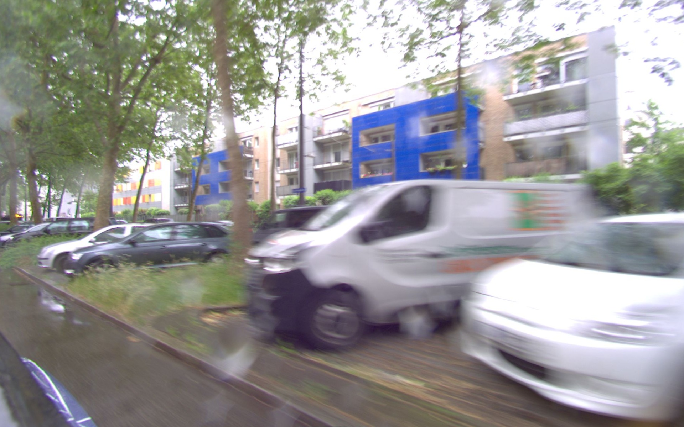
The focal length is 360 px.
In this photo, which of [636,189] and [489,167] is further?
[489,167]

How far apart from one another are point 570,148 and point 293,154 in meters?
25.4

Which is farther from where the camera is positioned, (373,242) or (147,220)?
(147,220)

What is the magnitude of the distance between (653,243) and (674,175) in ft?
59.4

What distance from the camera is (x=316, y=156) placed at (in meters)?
36.4

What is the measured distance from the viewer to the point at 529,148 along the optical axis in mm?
24271

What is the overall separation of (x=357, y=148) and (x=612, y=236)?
29064 millimetres

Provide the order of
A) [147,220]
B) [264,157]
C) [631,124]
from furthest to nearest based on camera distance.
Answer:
[147,220], [264,157], [631,124]

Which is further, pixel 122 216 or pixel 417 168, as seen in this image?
pixel 122 216

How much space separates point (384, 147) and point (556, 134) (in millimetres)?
15873

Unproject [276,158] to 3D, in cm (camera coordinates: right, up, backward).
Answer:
(-324, 282, -1902)

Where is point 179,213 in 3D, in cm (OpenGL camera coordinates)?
(-2441, -18, -5513)

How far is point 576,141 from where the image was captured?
22306 mm

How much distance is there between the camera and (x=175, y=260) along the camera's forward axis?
891 cm

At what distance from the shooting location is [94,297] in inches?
297

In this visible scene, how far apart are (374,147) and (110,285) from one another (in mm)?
30281

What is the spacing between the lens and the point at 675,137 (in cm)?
2642

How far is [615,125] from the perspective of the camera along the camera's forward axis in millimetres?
20020

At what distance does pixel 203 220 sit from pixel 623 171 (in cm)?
4927

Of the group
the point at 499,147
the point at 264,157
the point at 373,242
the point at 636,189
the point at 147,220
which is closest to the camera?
the point at 373,242

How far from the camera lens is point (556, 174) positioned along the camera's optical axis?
71.9 ft

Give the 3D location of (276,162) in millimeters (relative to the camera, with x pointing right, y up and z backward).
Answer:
(-3241, 2607, -19046)

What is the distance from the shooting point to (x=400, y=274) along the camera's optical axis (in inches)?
156
